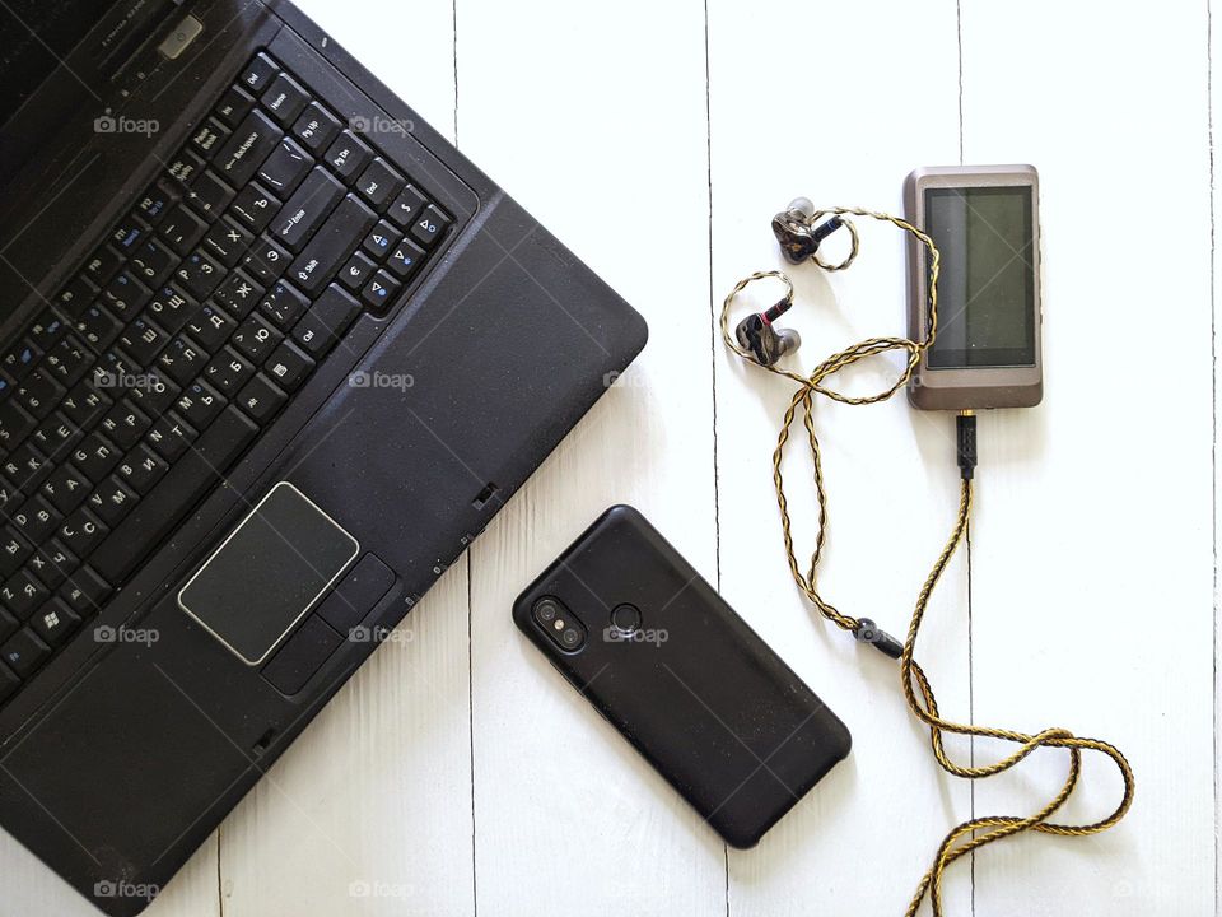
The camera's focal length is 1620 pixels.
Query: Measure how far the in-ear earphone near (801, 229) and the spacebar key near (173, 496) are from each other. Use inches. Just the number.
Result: 12.1
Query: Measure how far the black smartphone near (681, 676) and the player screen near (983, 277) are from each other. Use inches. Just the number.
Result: 9.3
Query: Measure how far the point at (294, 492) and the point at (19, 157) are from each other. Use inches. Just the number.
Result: 7.1
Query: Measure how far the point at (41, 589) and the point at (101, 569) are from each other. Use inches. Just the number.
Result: 1.0
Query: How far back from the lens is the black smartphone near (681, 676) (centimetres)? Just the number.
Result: 75.3
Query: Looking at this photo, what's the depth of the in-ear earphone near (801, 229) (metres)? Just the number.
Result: 0.755
